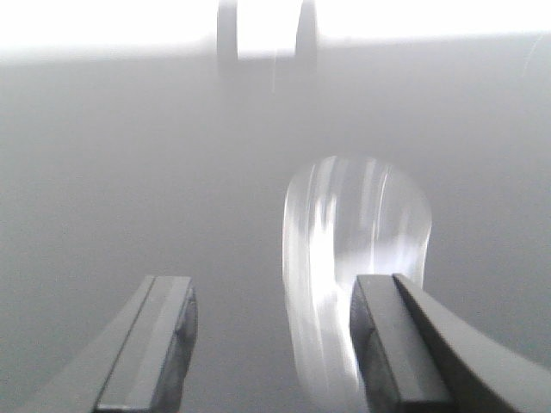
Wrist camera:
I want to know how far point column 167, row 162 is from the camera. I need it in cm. 40.9
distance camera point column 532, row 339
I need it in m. 0.280
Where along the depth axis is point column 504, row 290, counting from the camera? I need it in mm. 296
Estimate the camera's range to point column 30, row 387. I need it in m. 0.245
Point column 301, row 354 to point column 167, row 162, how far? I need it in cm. 22.9
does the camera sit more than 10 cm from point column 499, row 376 no
